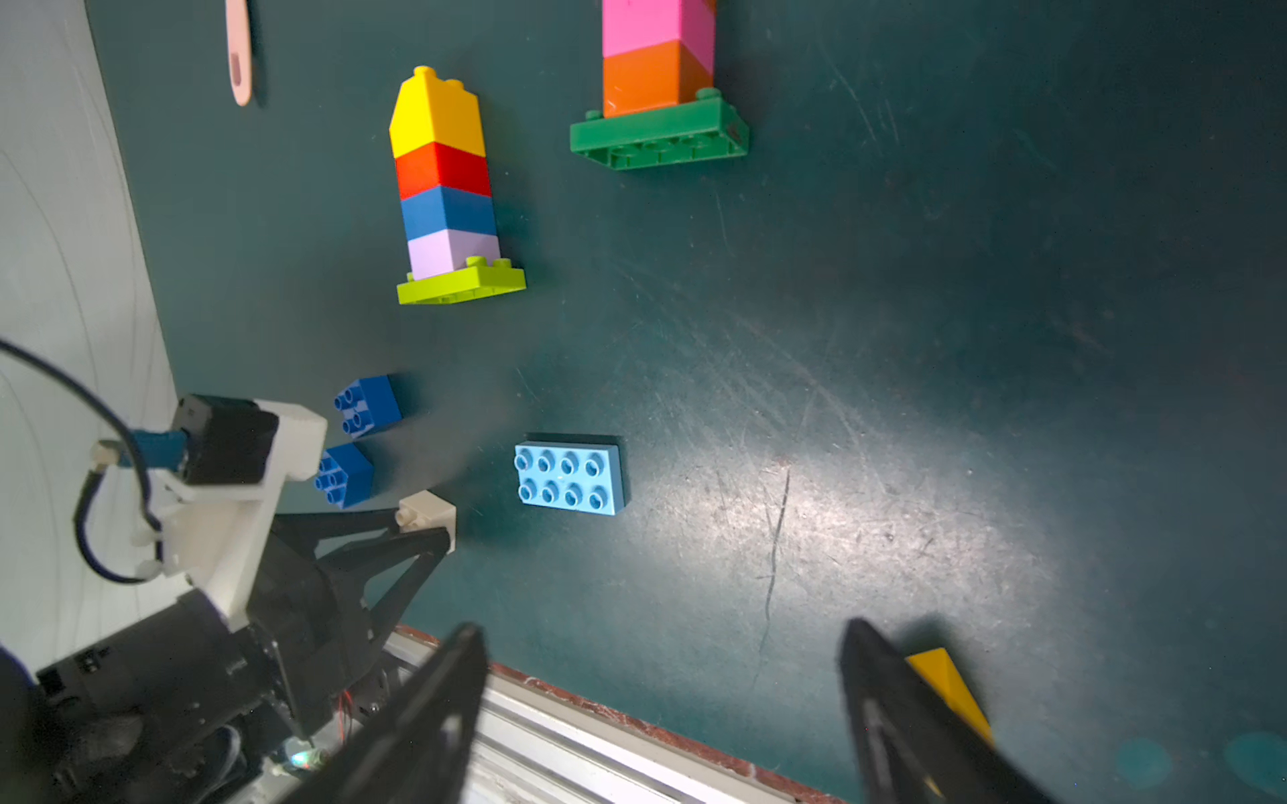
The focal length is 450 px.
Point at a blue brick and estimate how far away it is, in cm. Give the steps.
Position in the image: (570, 476)
Endpoints: (567, 509), (571, 443)
Apparent span = sqrt((571 - 567)^2 + (509 - 443)^2) = 66 px
True span ≈ 3.3 cm
Distance from the camera = focal length * true span / apparent span = 450 * 3.3 / 66 = 22.5 cm
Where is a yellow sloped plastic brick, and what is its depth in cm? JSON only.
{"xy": [436, 112], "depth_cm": 21.5}
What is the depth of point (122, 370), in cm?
51.3
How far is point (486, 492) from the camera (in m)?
0.285
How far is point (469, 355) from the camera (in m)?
0.274
